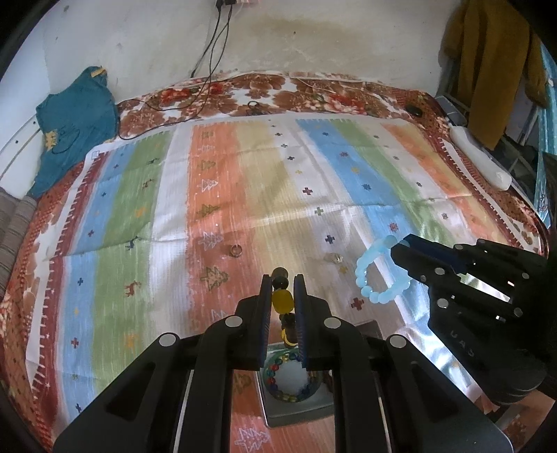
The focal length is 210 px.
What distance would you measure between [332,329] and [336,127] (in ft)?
2.161

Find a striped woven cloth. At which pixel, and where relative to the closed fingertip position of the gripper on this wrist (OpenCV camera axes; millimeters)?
(243, 181), offset (-76, -131, 285)

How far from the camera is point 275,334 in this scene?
0.252 m

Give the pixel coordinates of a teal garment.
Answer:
[72, 125]

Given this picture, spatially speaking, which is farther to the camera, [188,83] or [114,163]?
[188,83]

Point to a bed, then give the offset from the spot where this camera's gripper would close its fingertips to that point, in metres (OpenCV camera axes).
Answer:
(376, 93), offset (0.434, -0.663, 0.645)

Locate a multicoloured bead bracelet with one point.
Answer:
[279, 383]

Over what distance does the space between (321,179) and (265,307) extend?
379mm

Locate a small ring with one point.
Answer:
(236, 250)

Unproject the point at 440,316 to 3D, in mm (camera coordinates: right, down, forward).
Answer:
(79, 43, 79)

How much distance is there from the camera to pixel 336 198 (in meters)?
0.402

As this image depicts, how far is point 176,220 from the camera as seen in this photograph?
13.57 inches

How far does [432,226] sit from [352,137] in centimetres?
35.4

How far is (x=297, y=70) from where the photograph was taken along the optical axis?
75.8cm

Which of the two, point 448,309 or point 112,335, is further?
point 112,335

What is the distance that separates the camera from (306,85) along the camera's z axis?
0.725m

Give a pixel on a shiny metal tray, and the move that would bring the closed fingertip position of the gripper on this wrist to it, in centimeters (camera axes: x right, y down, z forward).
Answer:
[296, 405], offset (1.7, 17.6, 6.2)

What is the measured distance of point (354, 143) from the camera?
557 millimetres

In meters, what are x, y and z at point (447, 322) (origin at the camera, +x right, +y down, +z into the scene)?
(0.080, 0.045, 0.074)

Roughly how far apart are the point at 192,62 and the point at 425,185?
3.163ft

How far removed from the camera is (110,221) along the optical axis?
329 millimetres

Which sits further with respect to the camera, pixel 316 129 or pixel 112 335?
pixel 316 129

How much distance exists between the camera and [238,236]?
340 mm
